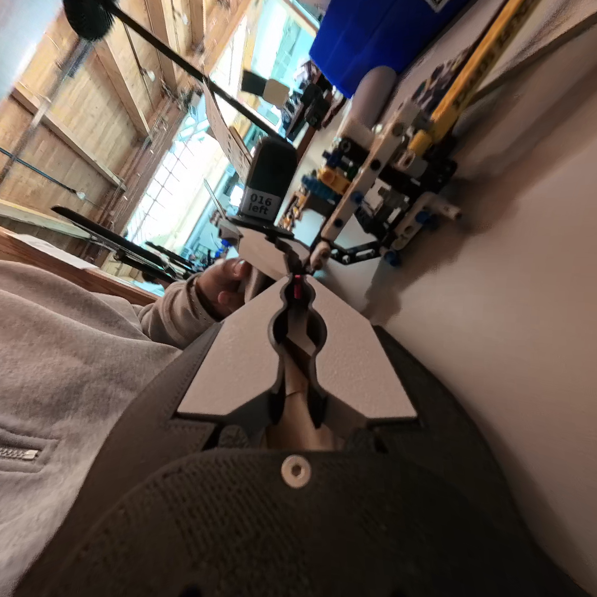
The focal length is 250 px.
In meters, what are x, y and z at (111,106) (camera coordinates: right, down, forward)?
(-3.186, -3.271, 4.260)

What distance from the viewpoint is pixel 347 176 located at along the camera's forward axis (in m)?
0.13

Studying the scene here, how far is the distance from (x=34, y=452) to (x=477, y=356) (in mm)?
262

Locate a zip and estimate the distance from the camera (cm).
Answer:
(19, 454), 16.3 cm

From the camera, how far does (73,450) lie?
0.589 feet

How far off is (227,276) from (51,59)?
463.2cm

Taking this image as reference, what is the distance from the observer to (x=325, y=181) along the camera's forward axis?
5.02 inches

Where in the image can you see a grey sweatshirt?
[64,339]

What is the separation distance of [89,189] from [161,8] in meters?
3.19

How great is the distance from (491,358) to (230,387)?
0.08 meters

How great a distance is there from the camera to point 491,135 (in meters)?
0.12

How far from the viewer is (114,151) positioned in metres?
4.96

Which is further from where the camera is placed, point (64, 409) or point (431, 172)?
point (64, 409)

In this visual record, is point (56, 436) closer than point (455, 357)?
No

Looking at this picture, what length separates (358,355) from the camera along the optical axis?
0.08 metres

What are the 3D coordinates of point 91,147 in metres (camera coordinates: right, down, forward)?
(-3.543, -2.580, 4.289)

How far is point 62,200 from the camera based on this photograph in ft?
14.06

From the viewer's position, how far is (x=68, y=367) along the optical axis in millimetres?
216

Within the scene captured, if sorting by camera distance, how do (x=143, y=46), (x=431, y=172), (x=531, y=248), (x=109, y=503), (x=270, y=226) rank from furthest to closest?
(x=143, y=46) → (x=270, y=226) → (x=431, y=172) → (x=531, y=248) → (x=109, y=503)
